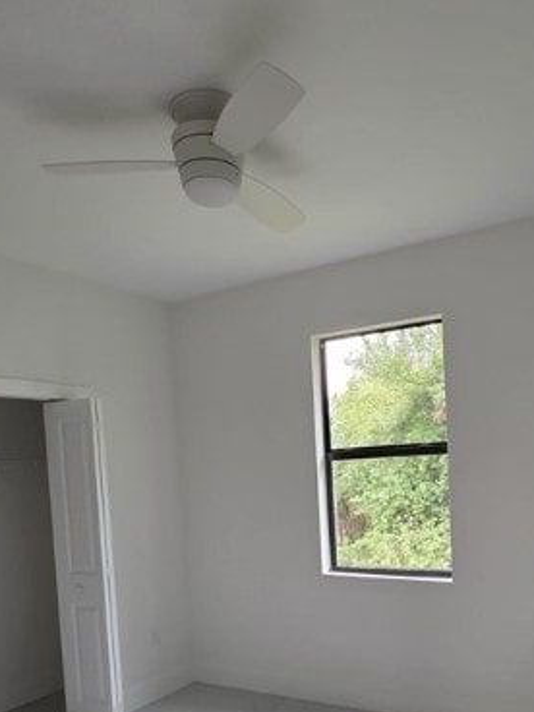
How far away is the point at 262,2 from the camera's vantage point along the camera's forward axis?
70.2 inches

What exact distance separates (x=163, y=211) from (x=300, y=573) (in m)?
2.21

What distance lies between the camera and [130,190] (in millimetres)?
2756

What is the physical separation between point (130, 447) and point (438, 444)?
2029 mm

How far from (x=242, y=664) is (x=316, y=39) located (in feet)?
11.6

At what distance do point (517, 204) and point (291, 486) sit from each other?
2.05 metres

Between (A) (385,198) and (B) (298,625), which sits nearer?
(A) (385,198)

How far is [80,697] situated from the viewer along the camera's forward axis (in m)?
3.29

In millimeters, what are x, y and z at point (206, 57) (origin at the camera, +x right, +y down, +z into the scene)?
(-150, -816, 1982)

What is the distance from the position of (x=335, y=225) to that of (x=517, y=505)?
1.73 metres

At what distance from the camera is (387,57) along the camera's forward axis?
76.9 inches

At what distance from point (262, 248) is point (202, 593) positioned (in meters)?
2.38

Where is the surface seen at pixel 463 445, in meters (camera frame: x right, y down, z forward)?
(1.09, 0.51, 3.07)

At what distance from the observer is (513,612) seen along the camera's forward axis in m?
2.75

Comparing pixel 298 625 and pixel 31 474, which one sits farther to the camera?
pixel 31 474

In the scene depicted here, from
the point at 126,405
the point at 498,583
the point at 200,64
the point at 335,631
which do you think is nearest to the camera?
the point at 200,64

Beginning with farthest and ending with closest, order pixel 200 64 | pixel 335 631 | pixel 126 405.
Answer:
pixel 126 405 > pixel 335 631 > pixel 200 64

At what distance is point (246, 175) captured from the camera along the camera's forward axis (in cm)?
234

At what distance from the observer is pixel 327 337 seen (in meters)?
3.81

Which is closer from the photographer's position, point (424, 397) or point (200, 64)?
point (200, 64)

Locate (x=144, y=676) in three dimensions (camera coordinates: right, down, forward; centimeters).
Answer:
(-82, 214, 363)

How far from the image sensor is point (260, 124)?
1882 millimetres

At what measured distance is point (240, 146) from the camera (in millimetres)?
1992
